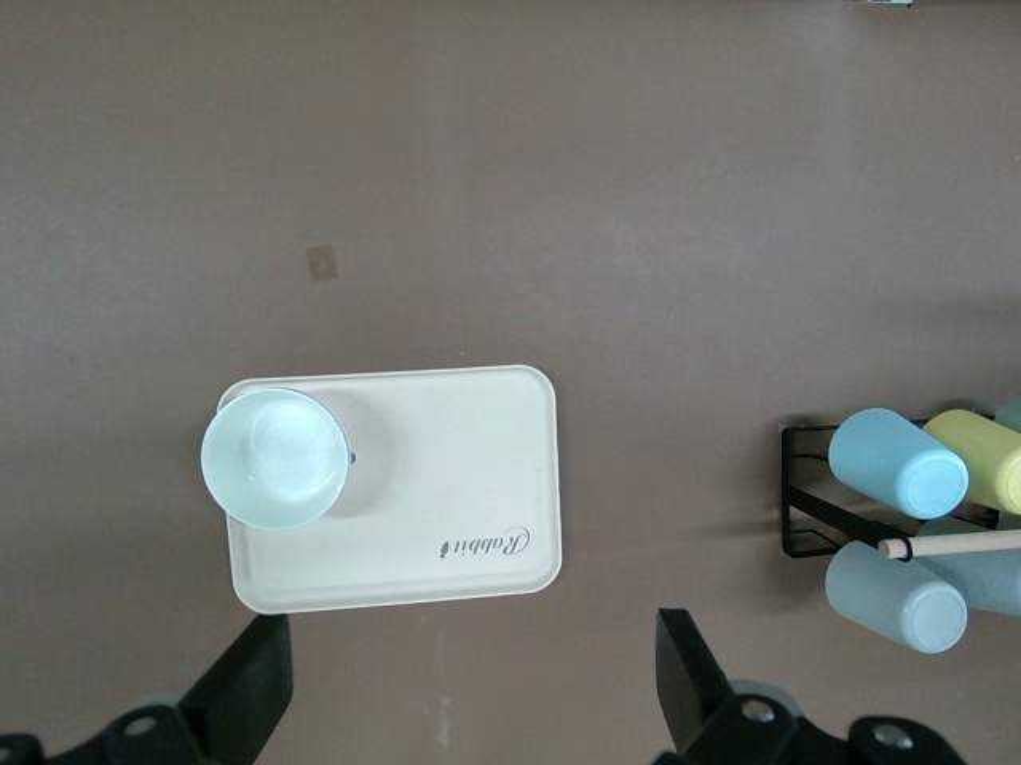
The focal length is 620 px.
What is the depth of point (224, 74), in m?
0.537
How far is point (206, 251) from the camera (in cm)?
54.9
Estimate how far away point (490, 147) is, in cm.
56.4
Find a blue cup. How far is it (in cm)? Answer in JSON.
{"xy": [884, 455], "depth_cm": 48.6}
